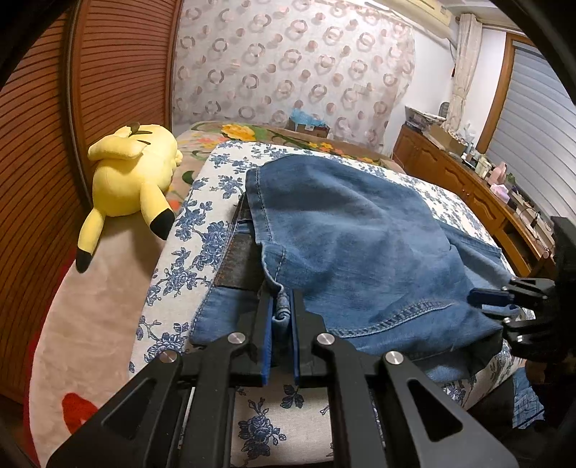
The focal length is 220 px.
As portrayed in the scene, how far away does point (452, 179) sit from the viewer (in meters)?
1.305

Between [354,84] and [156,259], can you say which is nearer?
[156,259]

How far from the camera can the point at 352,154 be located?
4.341 ft

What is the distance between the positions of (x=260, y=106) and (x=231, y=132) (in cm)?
89.8

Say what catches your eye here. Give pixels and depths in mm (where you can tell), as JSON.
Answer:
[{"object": "pink blanket", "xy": [86, 310]}, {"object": "wooden slatted wardrobe", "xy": [40, 162]}, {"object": "wooden dresser", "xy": [468, 187], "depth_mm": 1149}, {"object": "yellow plush toy", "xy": [133, 180], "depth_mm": 409}, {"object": "patterned curtain", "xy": [295, 65], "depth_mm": 1514}]

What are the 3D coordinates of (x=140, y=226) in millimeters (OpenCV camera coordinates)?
(-363, -40, 484)

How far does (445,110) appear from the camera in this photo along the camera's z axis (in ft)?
5.096

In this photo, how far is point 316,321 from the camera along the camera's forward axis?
3.46 inches

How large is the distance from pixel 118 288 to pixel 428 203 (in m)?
0.689

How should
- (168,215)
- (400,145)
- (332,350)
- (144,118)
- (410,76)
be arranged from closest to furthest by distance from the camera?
(332,350) < (168,215) < (144,118) < (410,76) < (400,145)

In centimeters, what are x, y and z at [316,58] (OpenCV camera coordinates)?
(30.2, -165.0, 146.6)

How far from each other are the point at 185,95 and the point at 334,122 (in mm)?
1481

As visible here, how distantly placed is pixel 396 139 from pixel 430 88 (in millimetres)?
776

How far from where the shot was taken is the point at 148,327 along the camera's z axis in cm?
13.8

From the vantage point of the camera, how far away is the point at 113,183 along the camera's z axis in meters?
0.383

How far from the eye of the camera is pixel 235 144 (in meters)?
0.401

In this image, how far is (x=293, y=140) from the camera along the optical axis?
4.137 feet

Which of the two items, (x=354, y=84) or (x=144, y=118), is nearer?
(x=144, y=118)
